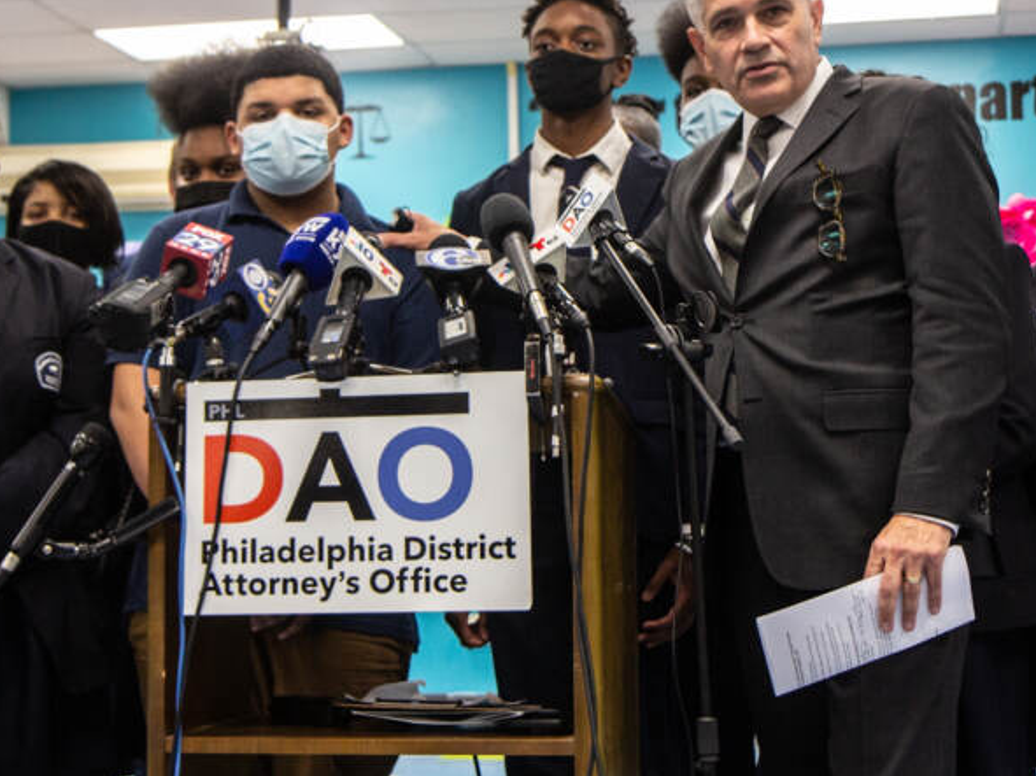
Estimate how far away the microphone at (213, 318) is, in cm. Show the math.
Edges: (168, 345), (245, 299)
True size across the line of sight ≈ 11.1 cm
Size in the image = √((245 - 168)² + (345 - 299)²) = 90 px
Focal length ≈ 1660 px
Depth = focal length · true size / size in the image = 1660 · 11.1 / 90 = 204.7 cm
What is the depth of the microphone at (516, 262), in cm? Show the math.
Edges: (505, 193), (543, 343)
True size across the line of sight ≈ 18.8 cm
Size in the image = √((543 - 505)² + (343 - 193)²) = 155 px
Depth = focal length · true size / size in the image = 1660 · 18.8 / 155 = 201.3 cm
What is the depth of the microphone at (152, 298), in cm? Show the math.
Edges: (103, 344), (222, 231)
True size across the line of sight ≈ 20.1 cm
Size in the image = √((222 - 103)² + (344 - 231)²) = 164 px
Depth = focal length · true size / size in the image = 1660 · 20.1 / 164 = 203.5 cm
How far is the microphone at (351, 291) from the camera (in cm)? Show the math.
Edges: (371, 237), (326, 381)
True size across the line of sight ≈ 18.6 cm
Size in the image = √((371 - 326)² + (381 - 237)²) = 151 px
Depth = focal length · true size / size in the image = 1660 · 18.6 / 151 = 204.5 cm
